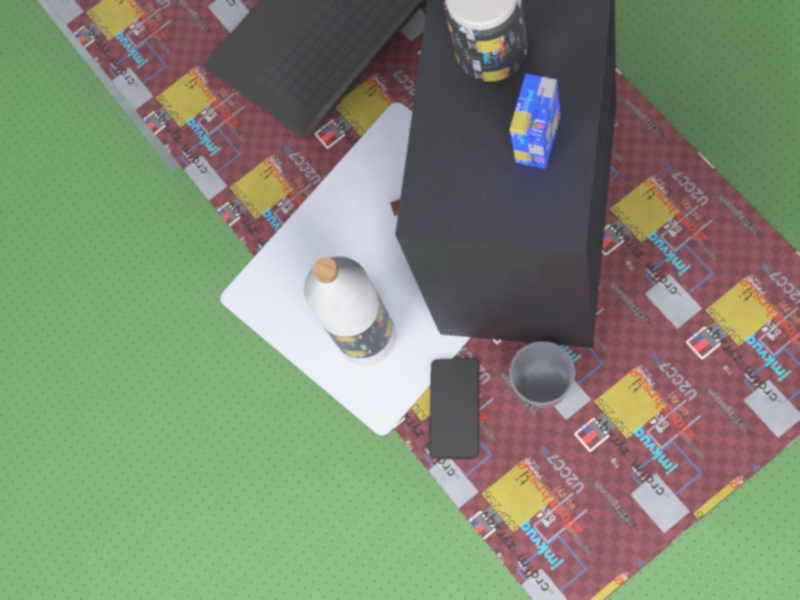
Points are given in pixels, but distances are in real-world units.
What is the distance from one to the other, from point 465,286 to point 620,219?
36.3 centimetres

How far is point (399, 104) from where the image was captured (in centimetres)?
218.6

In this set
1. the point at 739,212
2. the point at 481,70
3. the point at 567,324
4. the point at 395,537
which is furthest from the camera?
the point at 395,537

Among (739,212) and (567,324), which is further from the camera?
(739,212)

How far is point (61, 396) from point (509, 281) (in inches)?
58.65

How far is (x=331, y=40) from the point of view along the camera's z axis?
2.23m

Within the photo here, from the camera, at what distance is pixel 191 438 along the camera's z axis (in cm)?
291.3

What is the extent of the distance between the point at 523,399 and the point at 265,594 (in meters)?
1.05

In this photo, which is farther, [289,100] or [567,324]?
[289,100]

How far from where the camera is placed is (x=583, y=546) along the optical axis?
1.94 m

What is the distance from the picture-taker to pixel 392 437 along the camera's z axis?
9.349 ft

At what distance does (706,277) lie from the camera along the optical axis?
6.666 ft

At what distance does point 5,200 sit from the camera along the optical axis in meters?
3.14

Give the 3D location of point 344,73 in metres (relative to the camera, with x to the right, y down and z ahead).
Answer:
(-0.086, -0.351, 2.203)

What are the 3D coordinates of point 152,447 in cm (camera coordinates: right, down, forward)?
(-50.8, 30.3, 291.9)

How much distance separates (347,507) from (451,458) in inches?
33.84

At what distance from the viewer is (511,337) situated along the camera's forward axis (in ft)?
6.65
